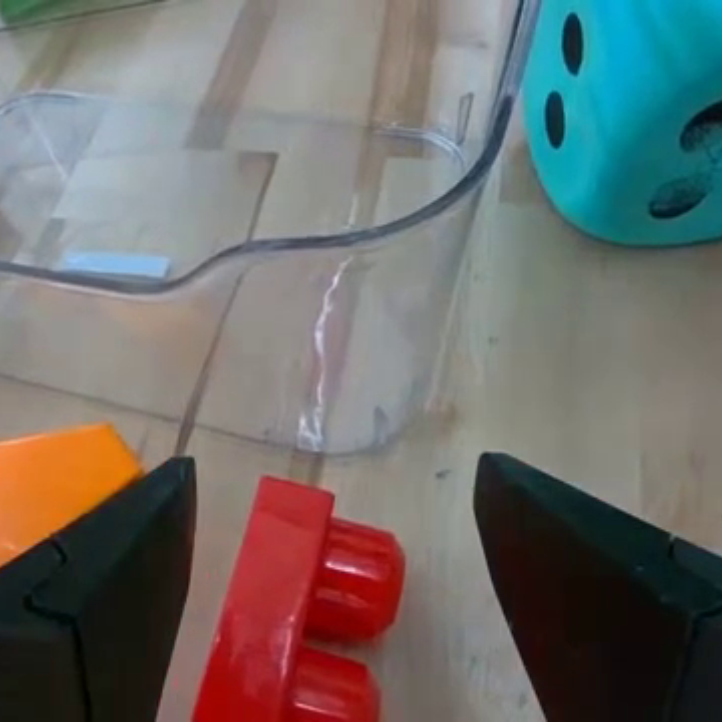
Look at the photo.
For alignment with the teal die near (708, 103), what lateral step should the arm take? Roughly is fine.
The lateral offset of the teal die near (708, 103) from the gripper fingertips is 10 centimetres to the right.
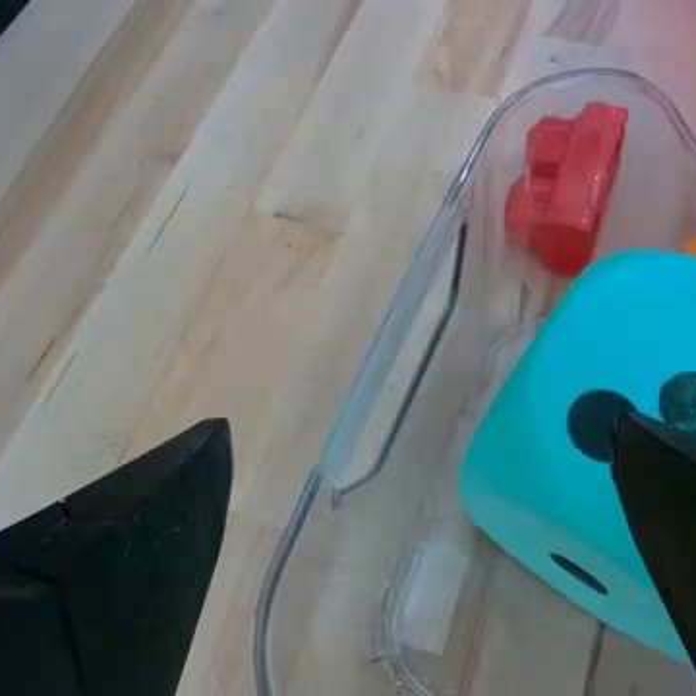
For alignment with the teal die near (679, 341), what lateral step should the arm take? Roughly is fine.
The lateral offset of the teal die near (679, 341) from the gripper fingertips is 6 centimetres to the right.
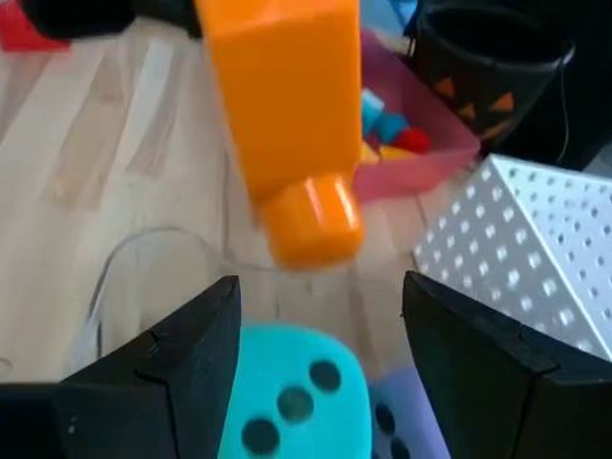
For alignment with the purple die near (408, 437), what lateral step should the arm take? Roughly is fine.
The lateral offset of the purple die near (408, 437) from the gripper fingertips is 5 centimetres to the right.
